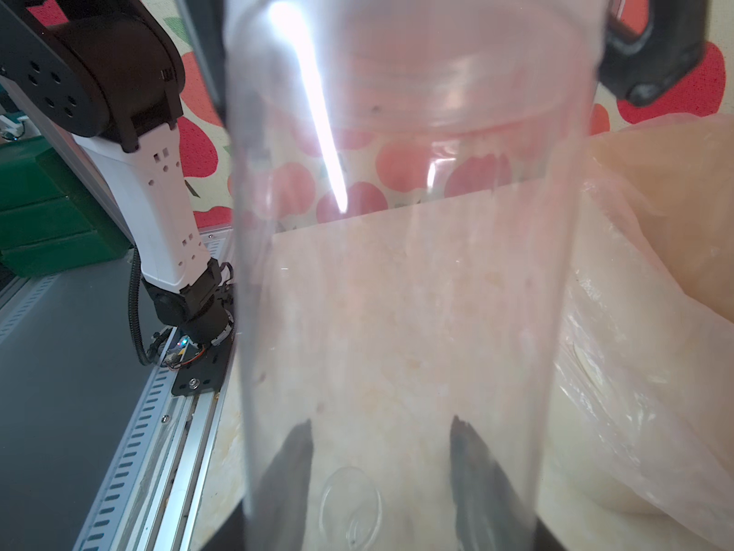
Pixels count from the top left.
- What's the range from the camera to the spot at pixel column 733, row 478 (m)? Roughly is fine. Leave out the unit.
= 0.12
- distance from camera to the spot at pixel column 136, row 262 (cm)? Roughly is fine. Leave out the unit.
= 36
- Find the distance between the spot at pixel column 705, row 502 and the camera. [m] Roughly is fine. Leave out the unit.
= 0.13
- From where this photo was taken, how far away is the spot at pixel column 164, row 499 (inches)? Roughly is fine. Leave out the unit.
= 15
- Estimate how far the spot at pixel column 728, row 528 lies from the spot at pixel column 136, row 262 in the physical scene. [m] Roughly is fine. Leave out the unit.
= 0.49
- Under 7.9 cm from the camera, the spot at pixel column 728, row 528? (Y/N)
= N
